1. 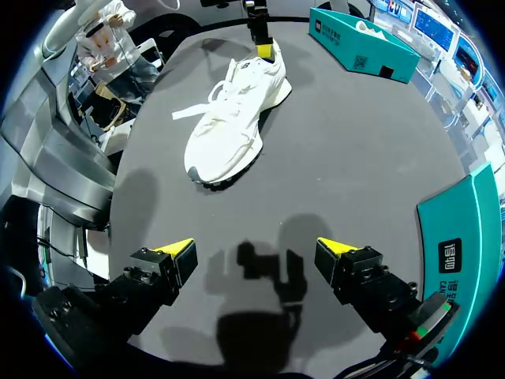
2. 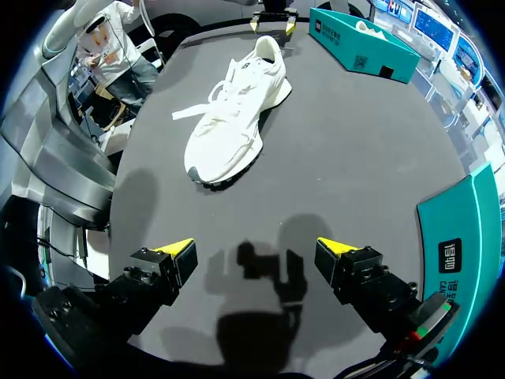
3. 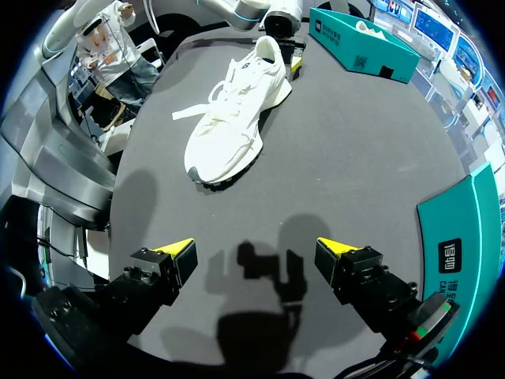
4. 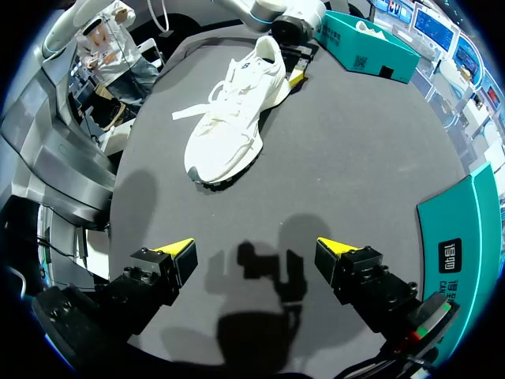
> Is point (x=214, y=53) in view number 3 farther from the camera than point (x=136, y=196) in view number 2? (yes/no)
yes
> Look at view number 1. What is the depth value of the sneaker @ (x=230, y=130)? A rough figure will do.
23 cm
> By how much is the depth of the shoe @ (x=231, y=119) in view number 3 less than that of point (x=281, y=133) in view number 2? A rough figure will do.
5 cm
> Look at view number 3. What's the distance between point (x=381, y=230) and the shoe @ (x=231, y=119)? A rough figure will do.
29 cm
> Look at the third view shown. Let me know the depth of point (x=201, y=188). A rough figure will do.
26 cm
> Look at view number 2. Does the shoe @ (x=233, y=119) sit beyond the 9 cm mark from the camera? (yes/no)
yes
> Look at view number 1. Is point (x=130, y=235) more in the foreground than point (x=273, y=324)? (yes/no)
no
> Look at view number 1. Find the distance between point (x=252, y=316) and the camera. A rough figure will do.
17 cm
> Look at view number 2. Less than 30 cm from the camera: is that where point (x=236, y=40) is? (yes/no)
no
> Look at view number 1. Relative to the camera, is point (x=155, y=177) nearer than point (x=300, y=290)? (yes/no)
no
